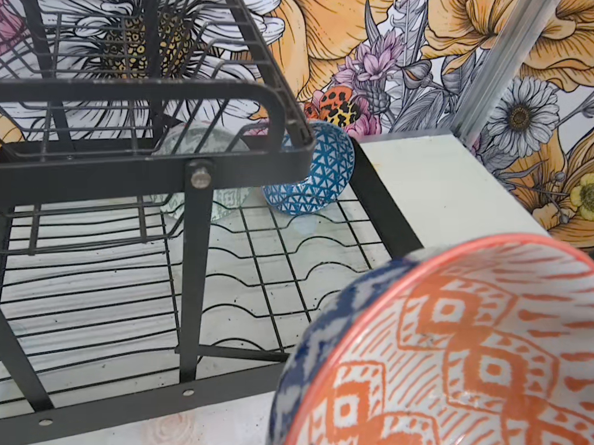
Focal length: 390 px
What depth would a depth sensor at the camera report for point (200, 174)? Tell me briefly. About 0.159 m.
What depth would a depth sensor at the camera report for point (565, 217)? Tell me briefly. About 0.646 m.
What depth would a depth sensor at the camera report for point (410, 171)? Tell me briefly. About 0.631 m.
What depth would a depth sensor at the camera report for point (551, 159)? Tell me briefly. About 0.658 m.
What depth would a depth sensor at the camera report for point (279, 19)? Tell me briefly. About 0.506 m.
